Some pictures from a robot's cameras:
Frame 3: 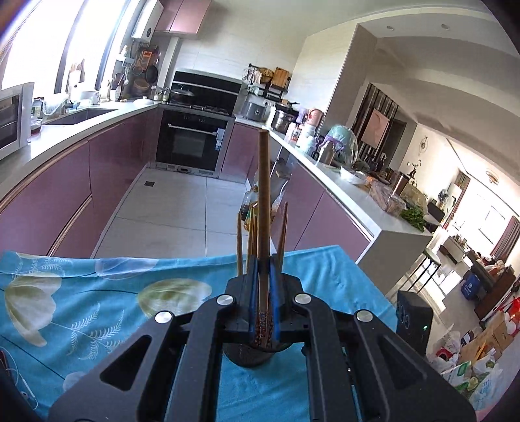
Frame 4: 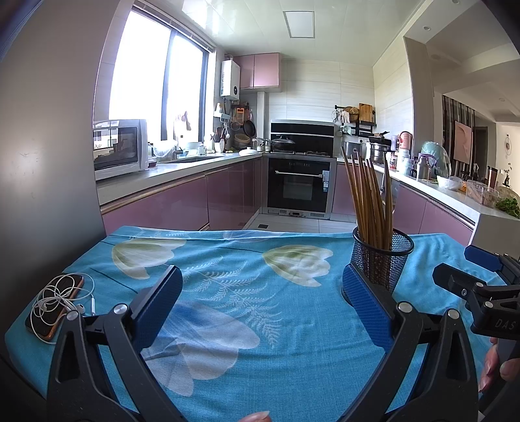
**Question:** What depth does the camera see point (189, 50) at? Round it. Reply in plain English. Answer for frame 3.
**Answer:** Judging by eye, point (189, 50) is 6 ft from the camera.

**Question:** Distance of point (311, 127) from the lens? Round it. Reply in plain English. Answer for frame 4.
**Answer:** The z-distance from the camera to point (311, 127) is 8 ft.

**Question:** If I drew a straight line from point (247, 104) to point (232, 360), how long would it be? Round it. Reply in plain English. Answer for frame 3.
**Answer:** The straight-line distance between point (247, 104) and point (232, 360) is 8 ft.

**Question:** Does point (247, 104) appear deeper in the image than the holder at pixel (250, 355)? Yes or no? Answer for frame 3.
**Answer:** Yes.

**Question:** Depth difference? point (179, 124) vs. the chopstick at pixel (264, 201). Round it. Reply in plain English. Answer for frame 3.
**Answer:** From the camera, point (179, 124) is more distant than the chopstick at pixel (264, 201) by 6 ft.

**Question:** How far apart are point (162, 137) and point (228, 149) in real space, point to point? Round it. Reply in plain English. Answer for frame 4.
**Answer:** The real-world distance between point (162, 137) and point (228, 149) is approximately 3 ft.

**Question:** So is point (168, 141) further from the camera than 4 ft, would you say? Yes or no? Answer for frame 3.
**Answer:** Yes.

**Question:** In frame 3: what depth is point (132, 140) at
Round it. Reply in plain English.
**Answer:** Looking through the camera, point (132, 140) is about 4 ft away.

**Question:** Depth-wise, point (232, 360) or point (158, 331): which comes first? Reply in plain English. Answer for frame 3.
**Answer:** Between point (232, 360) and point (158, 331), the one closer to the camera is point (158, 331).

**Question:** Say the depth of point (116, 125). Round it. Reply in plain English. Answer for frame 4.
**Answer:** The range from the camera to point (116, 125) is 2 ft.

